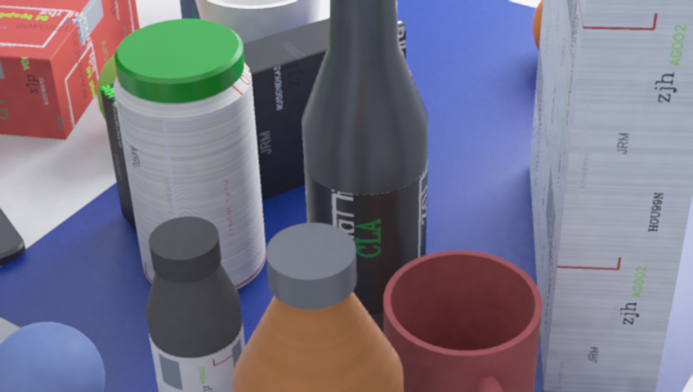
<question>Using depth, how far is the spot at pixel x=364, y=106 from the bottle @ x=192, y=309?
(A) 0.18 m
(B) 0.12 m</question>
<answer>(B) 0.12 m</answer>
<question>how about the spot at pixel x=310, y=265, is it farther than 0.18 m from the camera
(A) Yes
(B) No</question>
<answer>(A) Yes</answer>
<question>Would you say the bottle @ x=192, y=309 lies more than 0.2 m from where the camera is?
(A) Yes
(B) No</question>
<answer>(A) Yes</answer>
<question>how far away is the jar @ x=191, y=136 from the camera in this shot
(A) 0.59 m
(B) 2.35 m
(C) 1.48 m
(D) 0.94 m</question>
<answer>(A) 0.59 m</answer>
<question>Depth check: which is nearer the camera, the spot at pixel x=364, y=106 or the spot at pixel x=261, y=74?
(A) the spot at pixel x=364, y=106
(B) the spot at pixel x=261, y=74</question>
<answer>(A) the spot at pixel x=364, y=106</answer>
<question>Depth reading at the spot at pixel x=251, y=291?
(A) 0.67 m
(B) 0.45 m
(C) 0.30 m
(D) 0.99 m</question>
<answer>(A) 0.67 m</answer>
<question>Compared to the spot at pixel x=467, y=315, how much farther from the lens is the spot at pixel x=270, y=81?
(A) 0.13 m
(B) 0.09 m
(C) 0.06 m</question>
<answer>(A) 0.13 m</answer>
